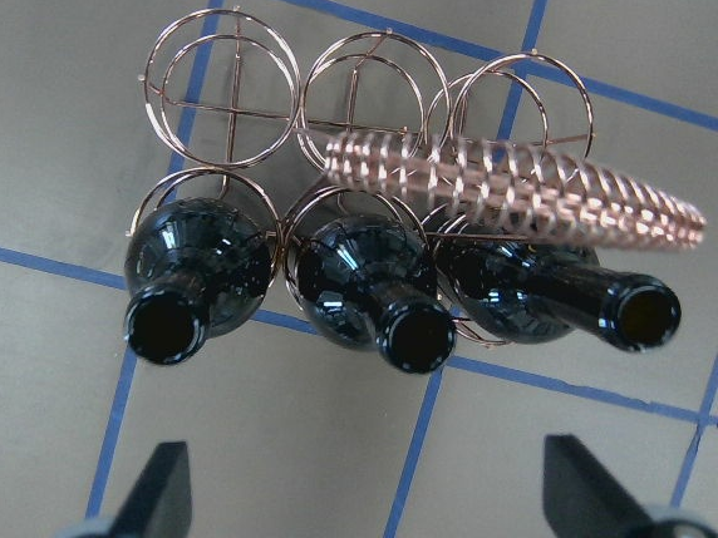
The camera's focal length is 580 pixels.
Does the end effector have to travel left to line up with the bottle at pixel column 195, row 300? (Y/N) Y
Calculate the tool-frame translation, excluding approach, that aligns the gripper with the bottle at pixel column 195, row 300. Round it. 5 cm to the left / 3 cm up
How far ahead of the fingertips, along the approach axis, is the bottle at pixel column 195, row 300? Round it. roughly 4 cm
